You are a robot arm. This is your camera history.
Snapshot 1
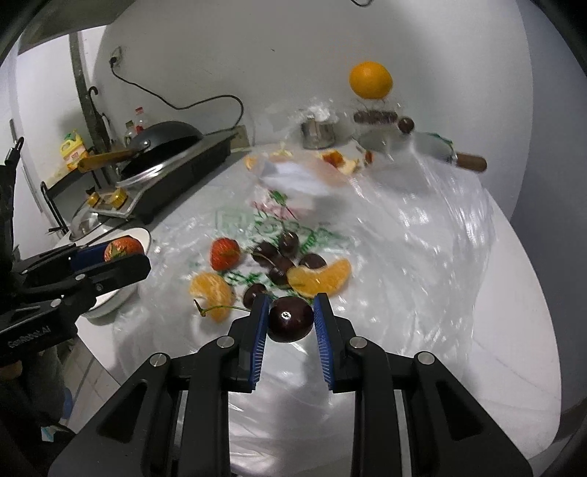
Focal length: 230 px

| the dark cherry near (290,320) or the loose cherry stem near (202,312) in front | The dark cherry |
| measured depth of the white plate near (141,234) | 12.6 inches |
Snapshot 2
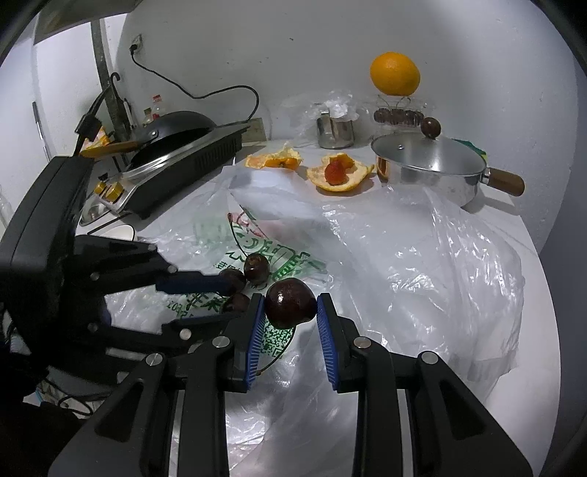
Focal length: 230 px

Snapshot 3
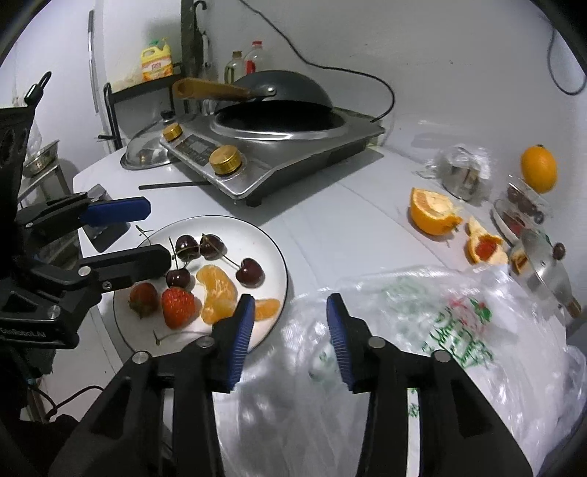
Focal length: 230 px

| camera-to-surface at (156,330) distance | 7.0 inches |
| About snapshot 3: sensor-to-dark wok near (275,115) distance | 15.4 inches |
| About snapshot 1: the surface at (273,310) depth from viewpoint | 4.5 inches |
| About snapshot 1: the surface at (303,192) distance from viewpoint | 9.2 inches |
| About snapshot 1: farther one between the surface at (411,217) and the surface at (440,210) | The surface at (411,217) |
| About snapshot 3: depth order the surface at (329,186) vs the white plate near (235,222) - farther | The surface at (329,186) |
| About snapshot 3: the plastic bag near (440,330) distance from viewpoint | 7.7 inches |
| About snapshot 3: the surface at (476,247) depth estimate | 10.4 inches |
